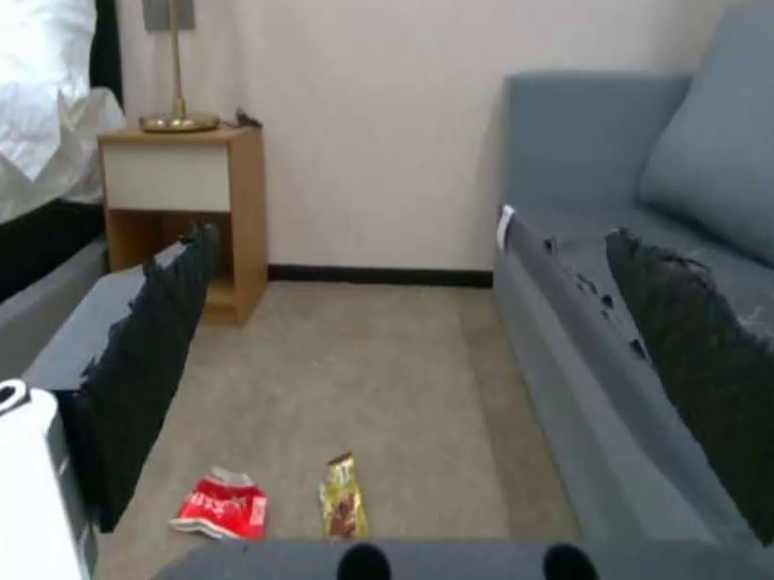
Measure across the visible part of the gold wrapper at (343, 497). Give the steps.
Actual size ≈ 7.5 cm
Edge pixels: (320, 501), (361, 494)
Size in pixels = √((361 - 320)² + (501 - 494)²) = 42 px
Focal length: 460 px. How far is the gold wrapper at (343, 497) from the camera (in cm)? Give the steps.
Depth = focal length · actual size / size in pixels = 460 · 7.5 / 42 = 82.1 cm
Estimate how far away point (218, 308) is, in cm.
138.7
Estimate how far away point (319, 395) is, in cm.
111.4
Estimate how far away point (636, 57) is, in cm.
146.6
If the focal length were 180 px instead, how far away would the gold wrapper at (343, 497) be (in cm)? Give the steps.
Depth = focal length · actual size / size in pixels = 180 · 7.5 / 42 = 32.1 cm
